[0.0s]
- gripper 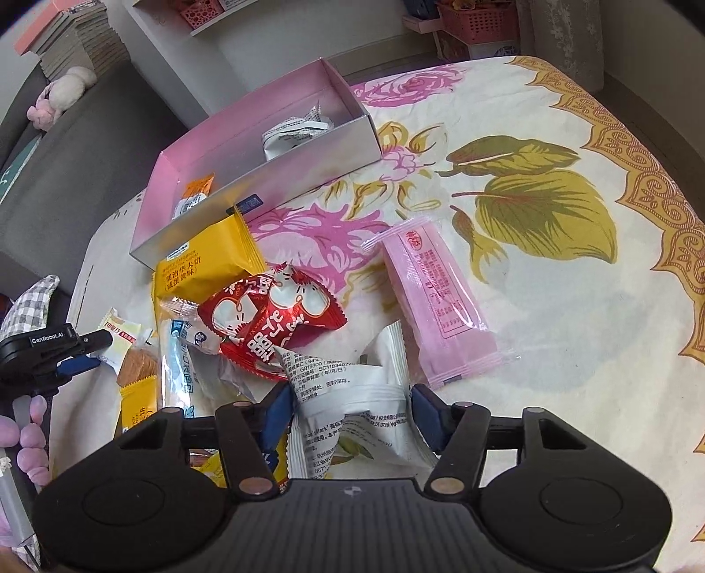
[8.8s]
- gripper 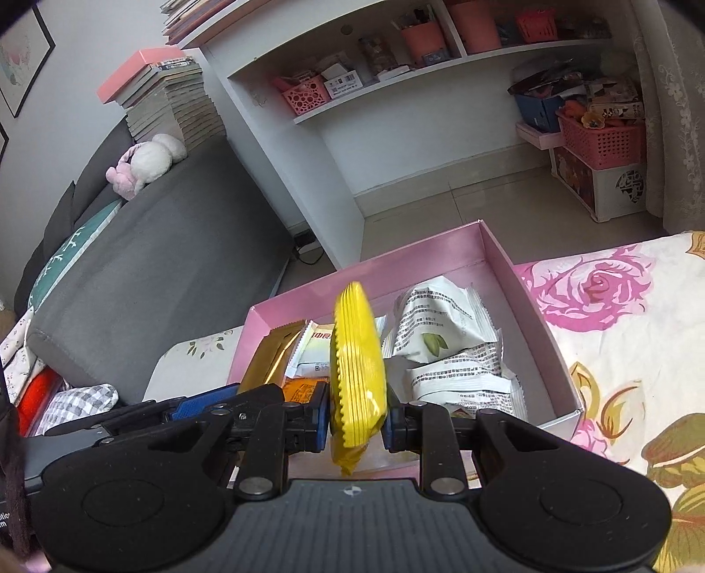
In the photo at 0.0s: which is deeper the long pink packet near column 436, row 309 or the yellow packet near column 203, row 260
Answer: The yellow packet.
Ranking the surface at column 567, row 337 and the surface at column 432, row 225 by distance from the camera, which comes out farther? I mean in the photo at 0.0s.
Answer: The surface at column 432, row 225.
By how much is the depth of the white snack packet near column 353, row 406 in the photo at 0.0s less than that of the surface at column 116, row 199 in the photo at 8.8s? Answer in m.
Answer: 0.562 m.
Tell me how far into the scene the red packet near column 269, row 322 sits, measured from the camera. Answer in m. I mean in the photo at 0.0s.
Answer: About 0.178 m.
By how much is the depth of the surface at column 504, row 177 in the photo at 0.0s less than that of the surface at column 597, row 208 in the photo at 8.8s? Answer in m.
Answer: 0.426 m.
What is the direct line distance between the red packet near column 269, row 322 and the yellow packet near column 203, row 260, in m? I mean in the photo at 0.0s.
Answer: About 0.091 m.
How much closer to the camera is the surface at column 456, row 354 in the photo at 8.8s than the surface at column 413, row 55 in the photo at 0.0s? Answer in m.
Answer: 0.713 m.
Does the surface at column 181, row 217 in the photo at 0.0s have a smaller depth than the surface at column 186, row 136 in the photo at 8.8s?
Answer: Yes.
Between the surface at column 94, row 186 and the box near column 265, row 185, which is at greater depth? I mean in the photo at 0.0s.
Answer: The surface at column 94, row 186.
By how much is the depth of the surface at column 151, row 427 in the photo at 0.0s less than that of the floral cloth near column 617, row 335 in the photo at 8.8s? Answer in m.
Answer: 0.108 m.
